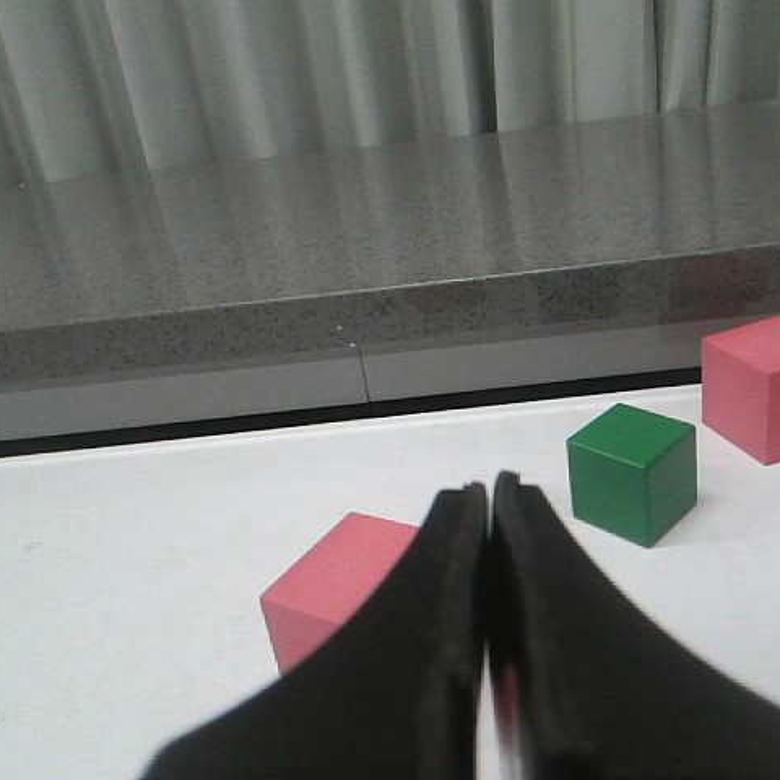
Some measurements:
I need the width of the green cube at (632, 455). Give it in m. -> 0.07 meters.
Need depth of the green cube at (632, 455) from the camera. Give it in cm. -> 39 centimeters.
